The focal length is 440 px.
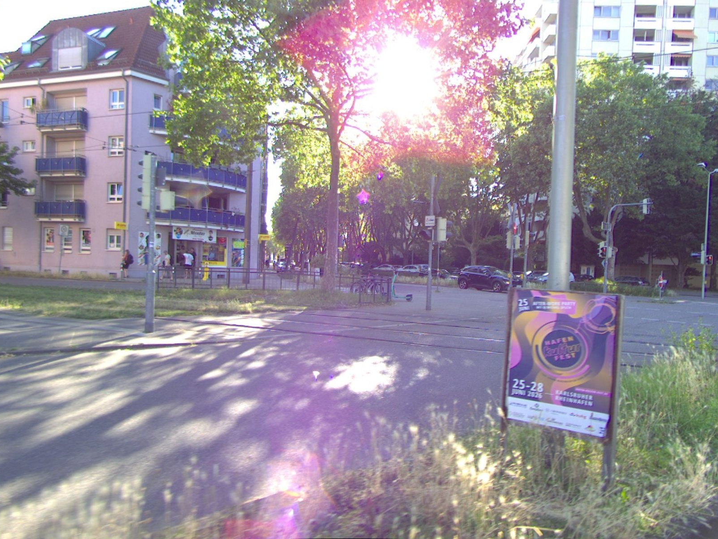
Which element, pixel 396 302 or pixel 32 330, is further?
pixel 396 302

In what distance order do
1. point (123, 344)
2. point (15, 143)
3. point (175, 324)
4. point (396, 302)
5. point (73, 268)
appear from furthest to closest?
point (15, 143) > point (73, 268) > point (396, 302) > point (175, 324) > point (123, 344)

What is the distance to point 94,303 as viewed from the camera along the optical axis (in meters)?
12.4

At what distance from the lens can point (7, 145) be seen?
29.3m

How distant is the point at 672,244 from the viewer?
46536mm

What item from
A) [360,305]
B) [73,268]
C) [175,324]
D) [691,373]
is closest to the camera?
[691,373]

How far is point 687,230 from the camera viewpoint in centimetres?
4208

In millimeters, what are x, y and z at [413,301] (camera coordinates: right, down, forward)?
(2031, 1169, 16726)

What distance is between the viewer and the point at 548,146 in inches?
121

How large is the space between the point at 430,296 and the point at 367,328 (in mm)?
9730

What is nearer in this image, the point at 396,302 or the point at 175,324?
the point at 175,324

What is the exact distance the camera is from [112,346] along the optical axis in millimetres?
7137

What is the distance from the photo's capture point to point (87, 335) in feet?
24.7

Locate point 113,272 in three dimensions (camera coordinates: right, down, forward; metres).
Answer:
(-15.26, 0.20, 27.18)

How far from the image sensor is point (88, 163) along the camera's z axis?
90.2 ft

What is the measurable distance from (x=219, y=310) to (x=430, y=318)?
19.3ft

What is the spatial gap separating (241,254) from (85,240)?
9837 mm

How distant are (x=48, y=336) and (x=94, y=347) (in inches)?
47.4

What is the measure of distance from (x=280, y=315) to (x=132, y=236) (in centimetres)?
1978

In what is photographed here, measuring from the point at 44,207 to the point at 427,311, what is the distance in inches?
1050

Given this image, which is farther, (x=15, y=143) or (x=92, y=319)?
(x=15, y=143)

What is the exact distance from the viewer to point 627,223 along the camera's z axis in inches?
1955

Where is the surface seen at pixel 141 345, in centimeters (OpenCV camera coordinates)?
(-366, 123, 734)
